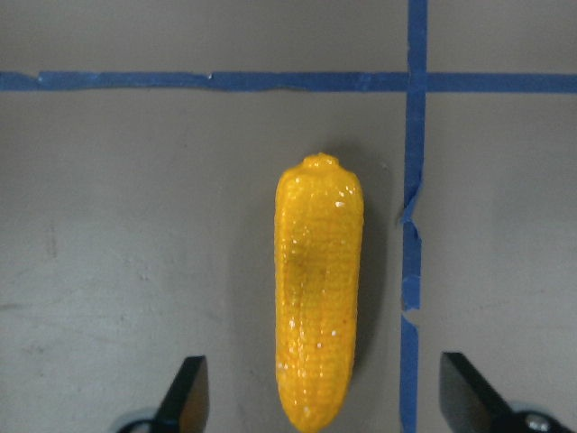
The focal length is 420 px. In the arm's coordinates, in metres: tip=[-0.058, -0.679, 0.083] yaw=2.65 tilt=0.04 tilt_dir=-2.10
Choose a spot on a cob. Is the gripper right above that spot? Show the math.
Cob: pixel (318, 306)
Spot straight below the gripper: (317, 344)
Offset right in the picture ~ 0.001 m
Offset up in the picture ~ 0.017 m
Picture right, in the arm's axes = (cos(yaw), sin(yaw)) = (cos(2.65), sin(2.65)) = (-0.882, 0.472)
Picture up, in the arm's axes = (-sin(yaw), cos(yaw)) = (-0.472, -0.882)
Move = offset right * picture right + offset up * picture up = 0.001 * (-0.882, 0.472) + 0.017 * (-0.472, -0.882) = (-0.009, -0.015) m
New position = tip + move = (-0.058, -0.679) + (-0.009, -0.015) = (-0.067, -0.694) m
Length of the move = sqrt((-0.009)**2 + (-0.015)**2) = 0.017 m
Lined up (within 0.02 m)? 0.017 < 0.02, so yes
